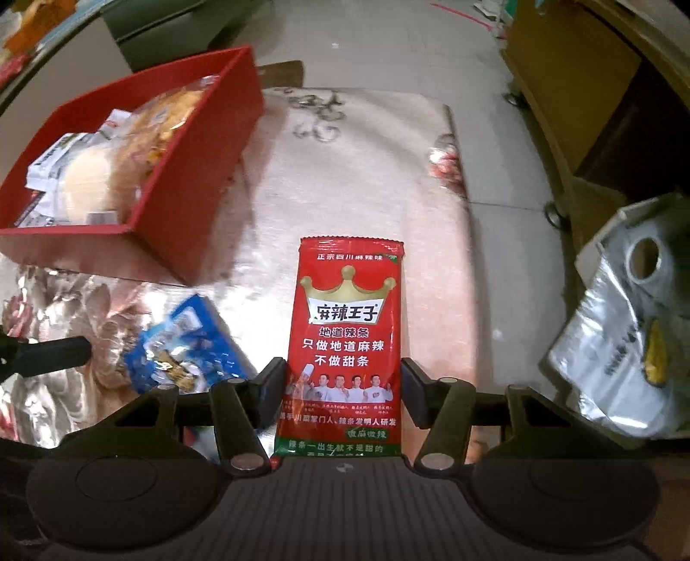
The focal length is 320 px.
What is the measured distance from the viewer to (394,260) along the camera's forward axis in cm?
15.8

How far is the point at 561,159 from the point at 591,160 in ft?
0.208

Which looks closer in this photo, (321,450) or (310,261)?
(321,450)

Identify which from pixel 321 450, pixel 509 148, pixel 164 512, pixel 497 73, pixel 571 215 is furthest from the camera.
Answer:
pixel 497 73

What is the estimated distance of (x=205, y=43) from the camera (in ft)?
1.986

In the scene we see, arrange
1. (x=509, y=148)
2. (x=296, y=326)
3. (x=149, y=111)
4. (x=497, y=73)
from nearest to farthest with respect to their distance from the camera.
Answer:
1. (x=296, y=326)
2. (x=149, y=111)
3. (x=509, y=148)
4. (x=497, y=73)

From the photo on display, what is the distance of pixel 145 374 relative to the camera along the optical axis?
15.7cm

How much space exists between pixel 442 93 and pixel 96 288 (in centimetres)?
77.3

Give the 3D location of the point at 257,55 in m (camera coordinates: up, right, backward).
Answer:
(0.735, -0.272, -0.777)

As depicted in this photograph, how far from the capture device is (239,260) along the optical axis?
0.637 feet

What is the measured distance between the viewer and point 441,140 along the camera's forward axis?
0.223 metres

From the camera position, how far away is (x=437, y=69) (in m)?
0.684

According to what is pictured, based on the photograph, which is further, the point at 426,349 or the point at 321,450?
the point at 426,349

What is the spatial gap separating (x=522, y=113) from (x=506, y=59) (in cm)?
14.1

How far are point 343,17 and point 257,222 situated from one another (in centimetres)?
117.9

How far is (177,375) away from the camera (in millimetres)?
154

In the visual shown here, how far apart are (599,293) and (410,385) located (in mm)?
275

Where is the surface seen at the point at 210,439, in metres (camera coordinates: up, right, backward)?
(-0.081, -0.074, -0.153)

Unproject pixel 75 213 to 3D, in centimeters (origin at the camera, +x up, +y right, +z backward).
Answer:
(5.0, -17.1, -14.7)

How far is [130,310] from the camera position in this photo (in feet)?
0.609

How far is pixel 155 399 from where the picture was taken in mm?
74

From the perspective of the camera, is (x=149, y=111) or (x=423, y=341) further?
(x=149, y=111)

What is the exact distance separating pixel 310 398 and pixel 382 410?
0.102ft
